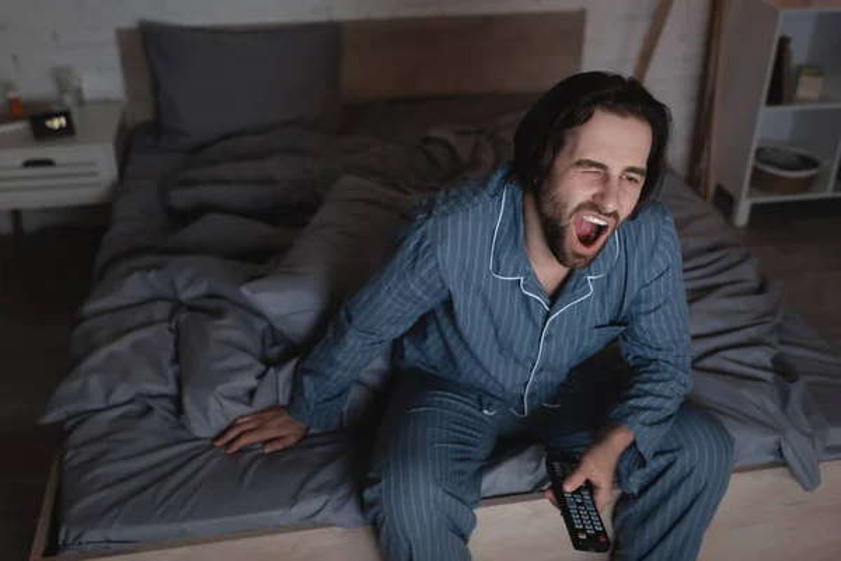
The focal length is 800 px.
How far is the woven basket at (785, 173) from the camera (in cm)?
286.7
